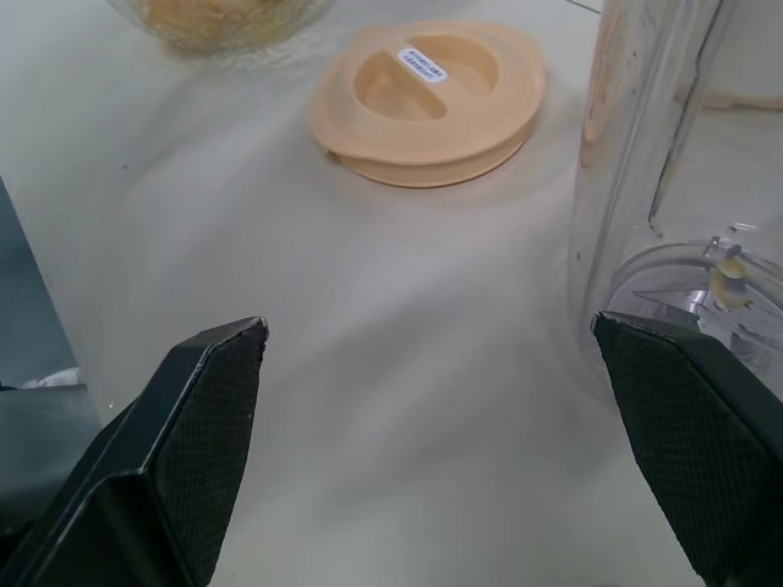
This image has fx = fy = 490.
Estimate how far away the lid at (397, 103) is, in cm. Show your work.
Actual span ≈ 12.1 cm
Edges: (312, 103), (540, 103)
Span in pixels = 540 - 312 = 228 px
Distance from the camera = focal length · actual span / span in pixels = 490 · 12.1 / 228 = 26.0 cm
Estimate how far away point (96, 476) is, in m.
0.055
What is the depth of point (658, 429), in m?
0.078
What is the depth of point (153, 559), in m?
0.059
